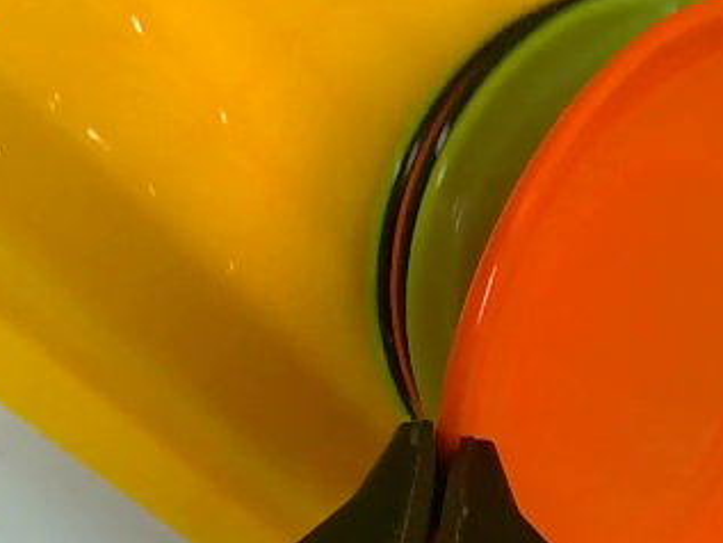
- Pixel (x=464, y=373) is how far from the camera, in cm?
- Around 13.8 centimetres.
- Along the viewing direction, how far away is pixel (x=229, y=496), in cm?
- About 18.4 centimetres from the camera.
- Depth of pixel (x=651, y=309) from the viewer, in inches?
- It's 7.2 inches away.
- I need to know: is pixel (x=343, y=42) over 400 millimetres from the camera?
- no
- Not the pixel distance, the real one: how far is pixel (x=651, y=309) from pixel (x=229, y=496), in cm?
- Around 9.6 centimetres.
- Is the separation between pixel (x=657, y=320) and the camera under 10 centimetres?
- no
